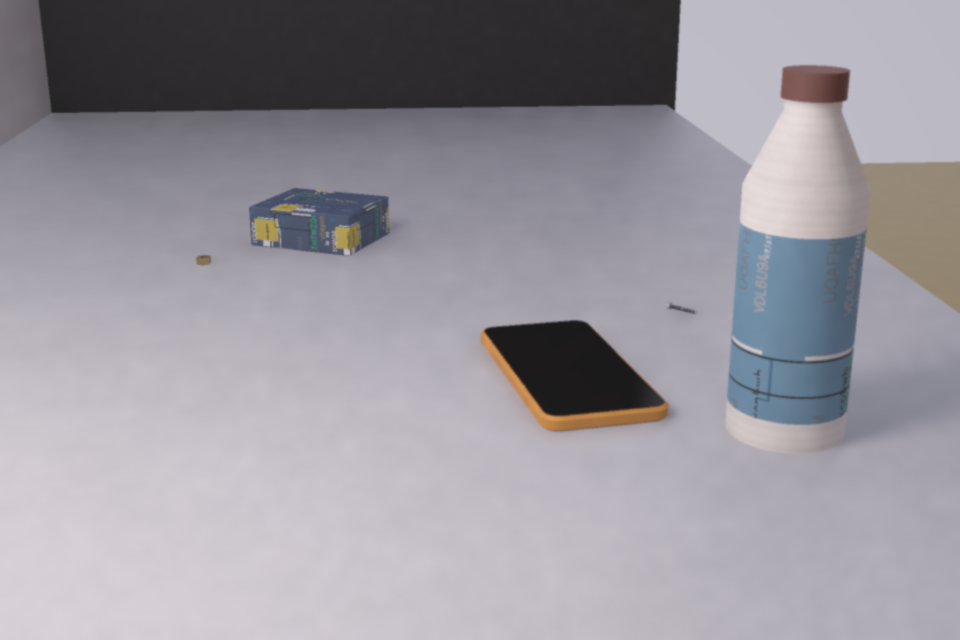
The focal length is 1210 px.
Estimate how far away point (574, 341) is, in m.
0.709
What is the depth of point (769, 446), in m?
0.587
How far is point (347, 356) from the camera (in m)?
0.709
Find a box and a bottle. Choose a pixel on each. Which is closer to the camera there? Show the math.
Box: pixel (319, 221), depth ≈ 90.8 cm
Bottle: pixel (799, 272), depth ≈ 55.6 cm
Comparison: 55.6 < 90.8
Closer to the camera: bottle
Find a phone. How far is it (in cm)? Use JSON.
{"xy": [572, 376], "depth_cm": 65.7}
